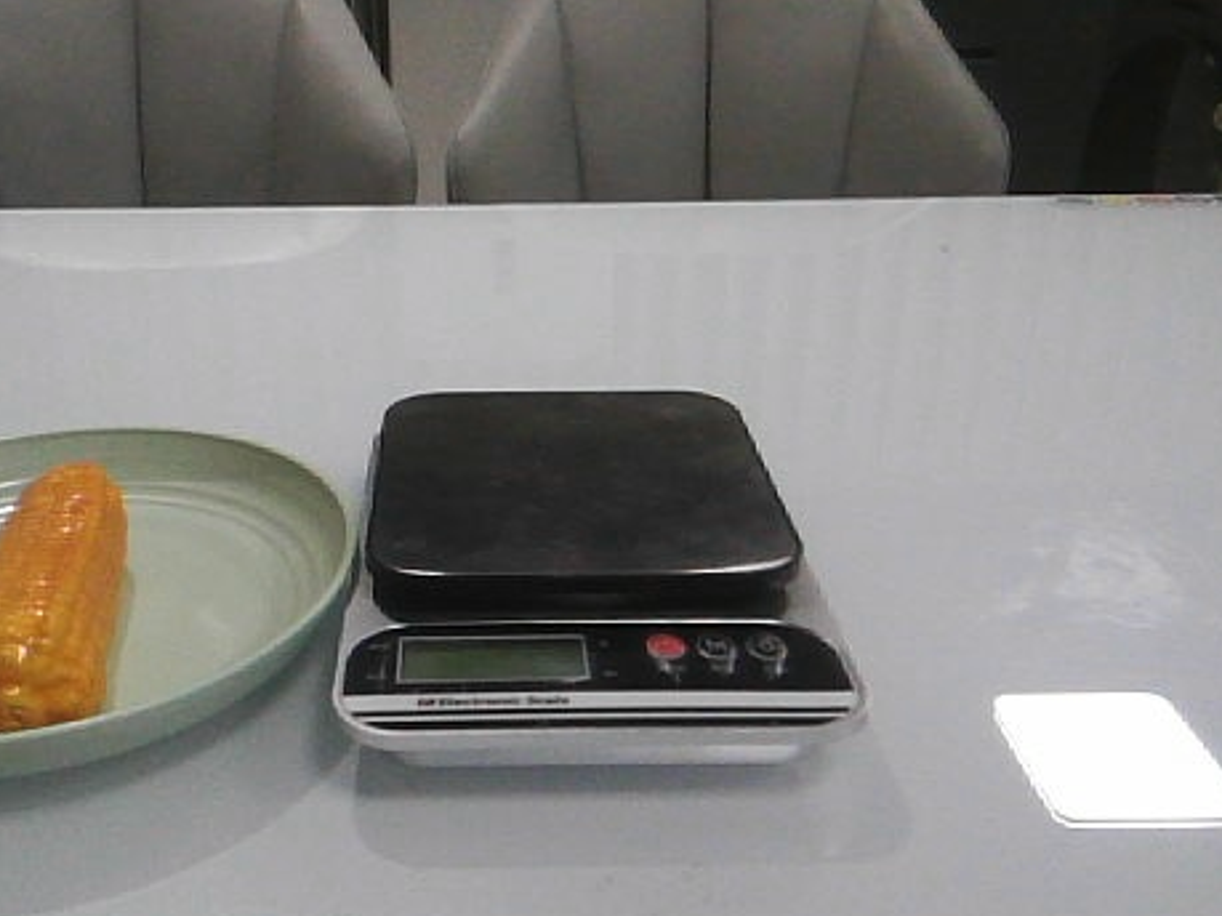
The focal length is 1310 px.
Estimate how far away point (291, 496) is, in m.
0.48
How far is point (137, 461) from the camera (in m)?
0.51
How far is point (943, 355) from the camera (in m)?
0.67
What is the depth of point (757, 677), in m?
0.37
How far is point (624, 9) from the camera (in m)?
1.22
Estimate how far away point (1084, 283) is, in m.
0.79
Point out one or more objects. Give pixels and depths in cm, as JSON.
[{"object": "orange corn cob", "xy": [35, 627], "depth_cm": 35.1}, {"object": "black electronic kitchen scale", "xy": [576, 576], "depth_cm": 39.4}]
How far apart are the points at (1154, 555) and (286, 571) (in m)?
0.32
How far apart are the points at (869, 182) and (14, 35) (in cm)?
77.7
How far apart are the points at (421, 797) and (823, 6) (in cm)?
102.5
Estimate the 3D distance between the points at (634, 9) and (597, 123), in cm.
11.9
